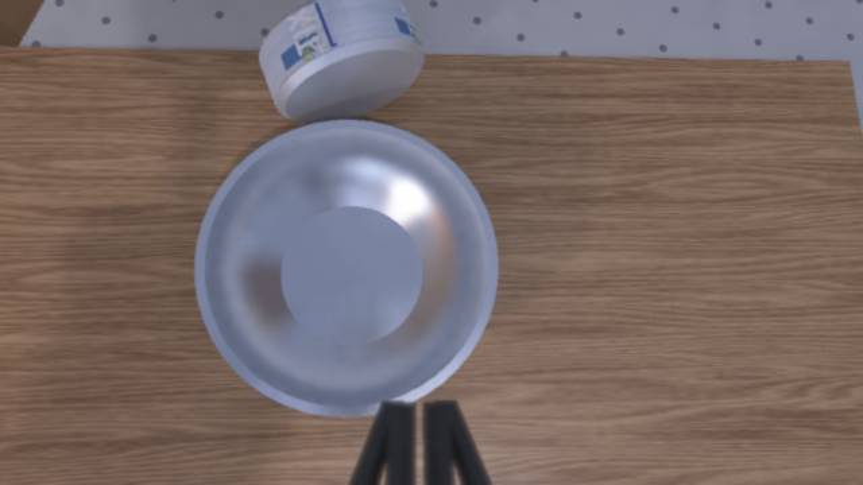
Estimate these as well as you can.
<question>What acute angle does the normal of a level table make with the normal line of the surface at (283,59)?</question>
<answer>47°.</answer>
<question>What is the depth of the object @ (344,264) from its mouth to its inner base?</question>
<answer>42 millimetres.</answer>
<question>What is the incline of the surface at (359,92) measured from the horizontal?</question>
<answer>90°.</answer>
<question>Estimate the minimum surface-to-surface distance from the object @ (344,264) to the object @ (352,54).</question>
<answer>12 millimetres.</answer>
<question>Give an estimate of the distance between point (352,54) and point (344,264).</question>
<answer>120 millimetres.</answer>
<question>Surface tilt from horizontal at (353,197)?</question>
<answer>32°.</answer>
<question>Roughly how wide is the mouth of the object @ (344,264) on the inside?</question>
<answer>144 millimetres.</answer>
